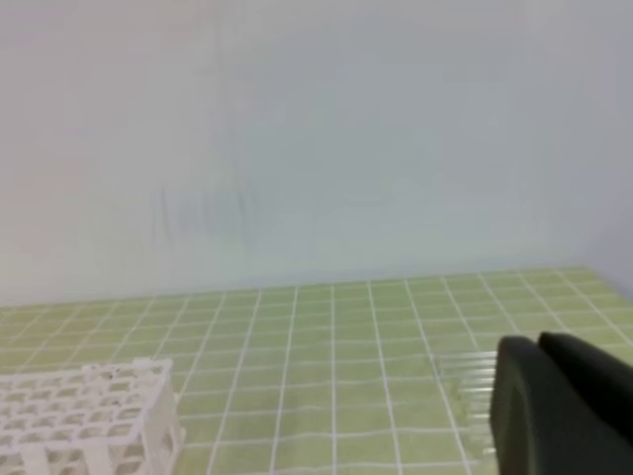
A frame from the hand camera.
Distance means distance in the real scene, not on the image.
Going straight from pixel [435, 417] to pixel [69, 86] covers 57.0 centimetres.
The image puts pixel [547, 325] at a depth of 64.4 centimetres.
Comparing pixel [432, 24] with pixel [435, 417], the nearer to the camera is pixel [435, 417].
The camera sees pixel [356, 17] at a depth of 70.2 centimetres.
In camera coordinates, pixel [69, 86] has a depth of 73.3 centimetres.
